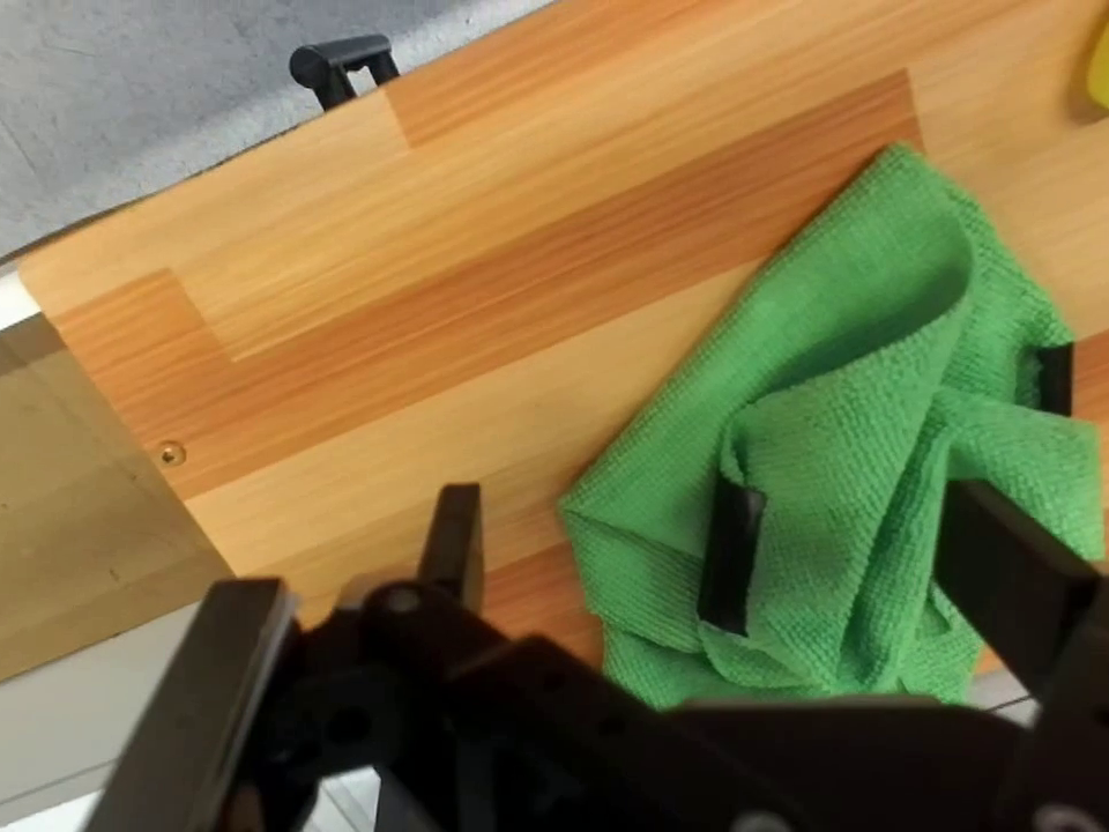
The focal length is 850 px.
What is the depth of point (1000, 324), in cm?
22.4
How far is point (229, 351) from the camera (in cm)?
22.8
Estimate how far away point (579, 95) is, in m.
0.204
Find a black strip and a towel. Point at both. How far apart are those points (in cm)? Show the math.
Black strip: at (738, 504), depth ~ 23.4 cm
Towel: at (851, 396), depth ~ 20.8 cm
Difference across the image ~ 3.7 cm
Depth difference = 23.4 - 20.8 = 2.6 cm
Distance = sqrt(difference across the image**2 + depth difference**2) = sqrt(3.7**2 + 2.6**2) = 4.5 cm
